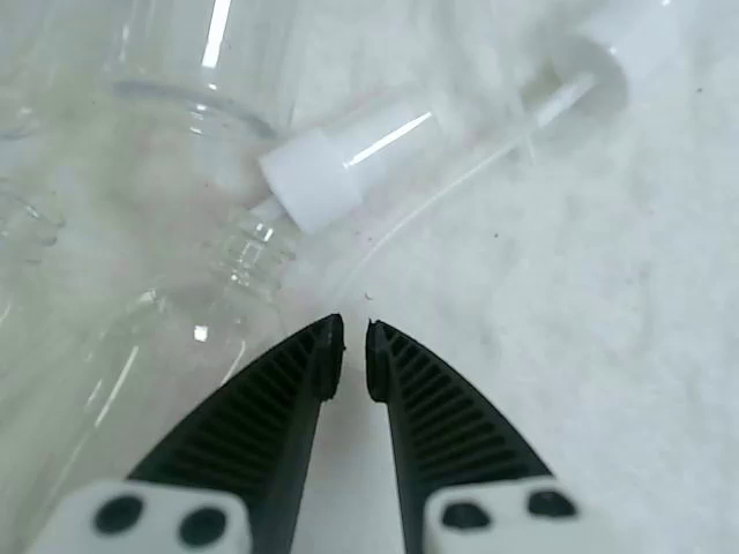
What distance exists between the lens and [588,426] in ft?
0.45

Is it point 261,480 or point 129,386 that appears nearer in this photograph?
point 261,480

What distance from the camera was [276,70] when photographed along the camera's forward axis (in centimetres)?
14.7

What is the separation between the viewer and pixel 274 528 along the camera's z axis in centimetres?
8.0

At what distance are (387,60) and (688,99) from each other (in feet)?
0.27

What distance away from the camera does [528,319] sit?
13.9 centimetres

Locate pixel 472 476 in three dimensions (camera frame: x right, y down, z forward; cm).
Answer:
(1.5, 3.3, 8.6)

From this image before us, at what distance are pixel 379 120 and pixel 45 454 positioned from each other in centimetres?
12.9

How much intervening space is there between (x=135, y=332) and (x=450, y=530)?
107 mm

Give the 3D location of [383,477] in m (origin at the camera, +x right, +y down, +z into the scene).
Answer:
(0.001, 0.054, 0.140)

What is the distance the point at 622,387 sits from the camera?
0.447 ft

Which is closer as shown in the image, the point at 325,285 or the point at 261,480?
the point at 261,480

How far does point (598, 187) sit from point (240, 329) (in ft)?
0.34

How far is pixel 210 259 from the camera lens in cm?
14.6

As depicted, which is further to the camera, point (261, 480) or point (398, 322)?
point (398, 322)

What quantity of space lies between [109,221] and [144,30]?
0.06m

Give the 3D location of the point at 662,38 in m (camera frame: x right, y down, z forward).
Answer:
(0.067, -0.056, 0.123)

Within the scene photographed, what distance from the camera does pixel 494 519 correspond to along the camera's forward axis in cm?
7.4

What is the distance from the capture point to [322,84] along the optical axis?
0.480 ft

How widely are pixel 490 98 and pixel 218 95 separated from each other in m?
0.08

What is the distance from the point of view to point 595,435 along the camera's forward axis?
0.446 feet
